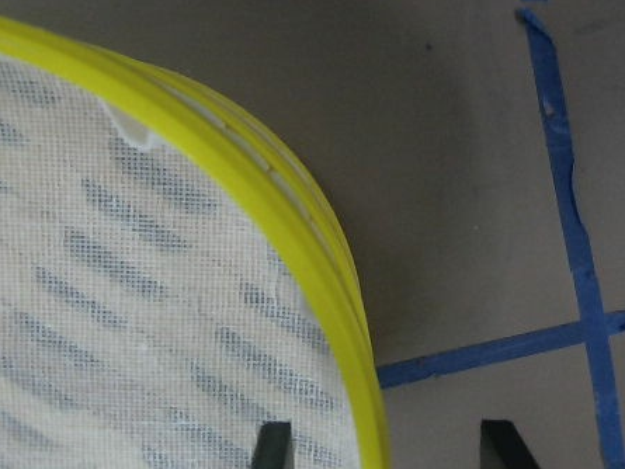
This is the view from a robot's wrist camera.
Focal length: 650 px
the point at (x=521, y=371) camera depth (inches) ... 11
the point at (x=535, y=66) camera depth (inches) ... 10
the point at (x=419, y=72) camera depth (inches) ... 10
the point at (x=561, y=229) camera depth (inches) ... 10
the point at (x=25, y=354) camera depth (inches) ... 8
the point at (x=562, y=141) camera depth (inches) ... 10
